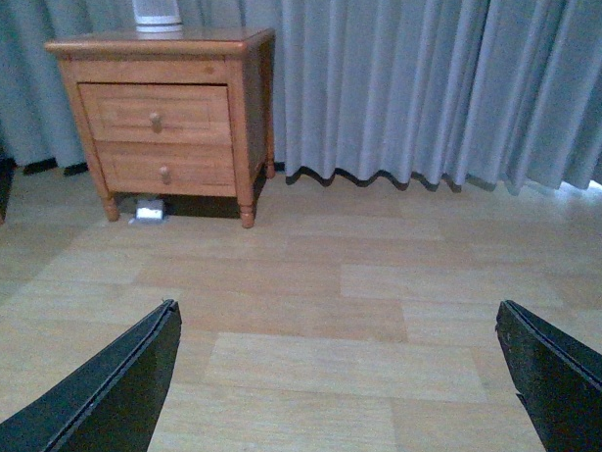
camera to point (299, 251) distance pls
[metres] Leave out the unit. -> 1.061
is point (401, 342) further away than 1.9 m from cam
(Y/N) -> N
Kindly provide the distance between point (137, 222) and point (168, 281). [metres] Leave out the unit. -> 0.324
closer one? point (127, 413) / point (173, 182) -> point (127, 413)
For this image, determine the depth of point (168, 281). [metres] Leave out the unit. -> 0.945
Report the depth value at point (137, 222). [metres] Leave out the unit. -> 1.176
